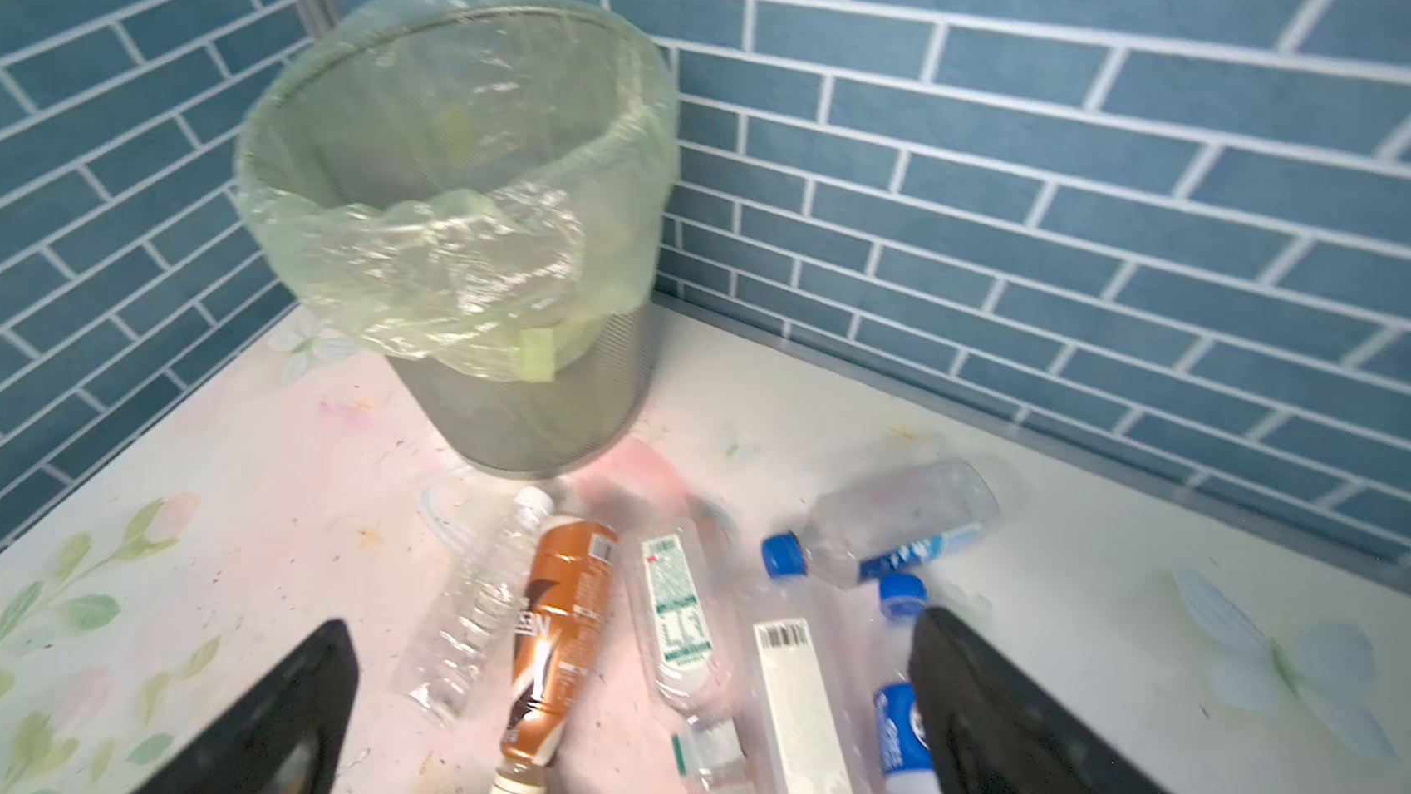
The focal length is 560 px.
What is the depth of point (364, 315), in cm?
25.9
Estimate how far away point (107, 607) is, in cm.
45.7
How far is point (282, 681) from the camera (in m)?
0.077
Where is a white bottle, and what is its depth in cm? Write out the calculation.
Pixel: (876, 528)
Edges: (803, 554), (988, 487)
Size in pixels = sqrt((988 - 803)**2 + (554 - 487)**2) = 197 px
Physical size ~ 13.9 cm
Distance = focal length * physical size / size in pixels = 560 * 13.9 / 197 = 39.5 cm
